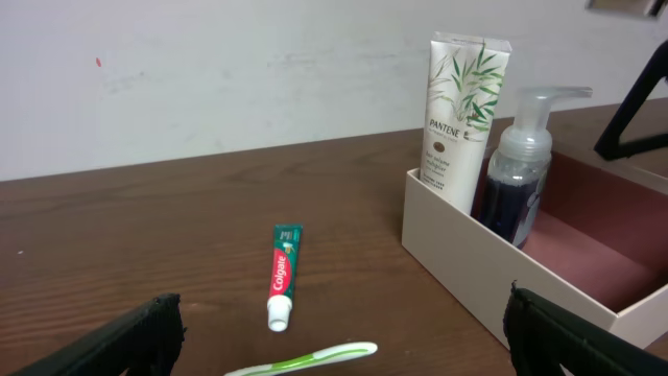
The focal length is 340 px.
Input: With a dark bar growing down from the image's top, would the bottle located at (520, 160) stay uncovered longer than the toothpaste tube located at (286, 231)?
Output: No.
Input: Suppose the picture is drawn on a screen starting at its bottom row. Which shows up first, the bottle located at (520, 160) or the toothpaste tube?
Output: The toothpaste tube.
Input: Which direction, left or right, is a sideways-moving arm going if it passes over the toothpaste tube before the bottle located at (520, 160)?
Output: Right.
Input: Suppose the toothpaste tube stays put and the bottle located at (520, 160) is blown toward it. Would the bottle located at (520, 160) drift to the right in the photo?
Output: No.
